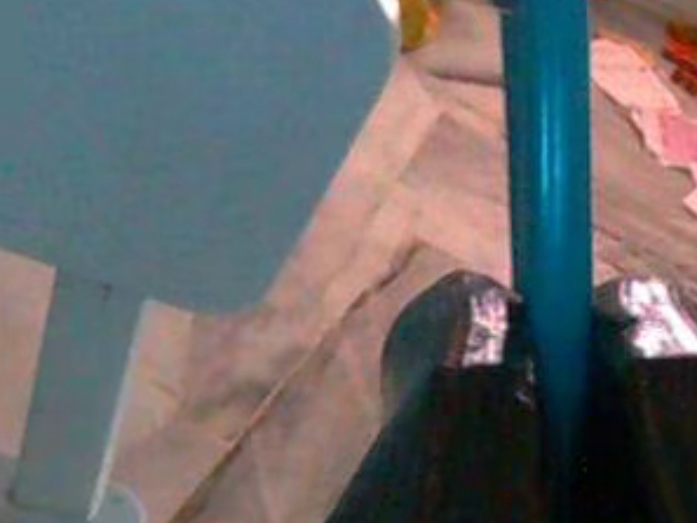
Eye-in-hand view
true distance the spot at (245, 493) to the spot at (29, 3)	65.9 cm
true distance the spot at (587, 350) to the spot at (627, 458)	1.4 cm
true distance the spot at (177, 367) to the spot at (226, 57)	68.5 cm
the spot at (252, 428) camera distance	101.5 cm
